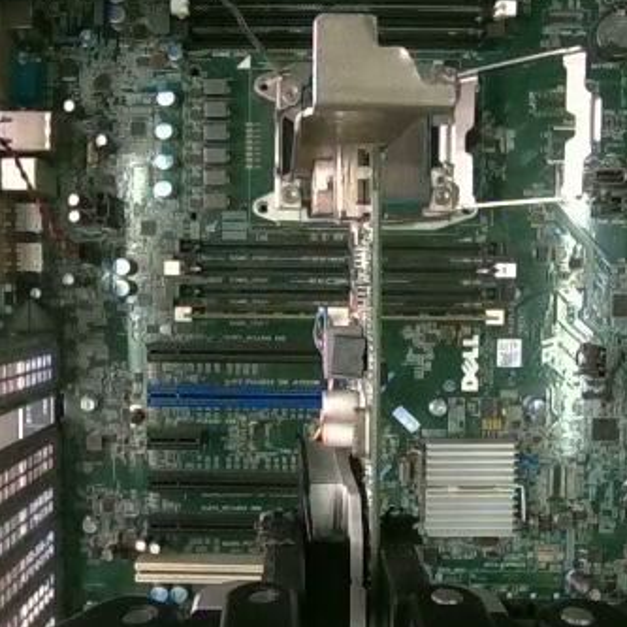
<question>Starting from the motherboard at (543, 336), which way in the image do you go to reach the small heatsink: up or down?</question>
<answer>Down</answer>
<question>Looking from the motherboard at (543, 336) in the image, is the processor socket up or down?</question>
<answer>Up</answer>
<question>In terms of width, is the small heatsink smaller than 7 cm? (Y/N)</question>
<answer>Y</answer>
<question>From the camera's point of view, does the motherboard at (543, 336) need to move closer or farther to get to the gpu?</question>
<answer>Closer</answer>
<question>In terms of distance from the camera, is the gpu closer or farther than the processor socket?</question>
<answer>Closer</answer>
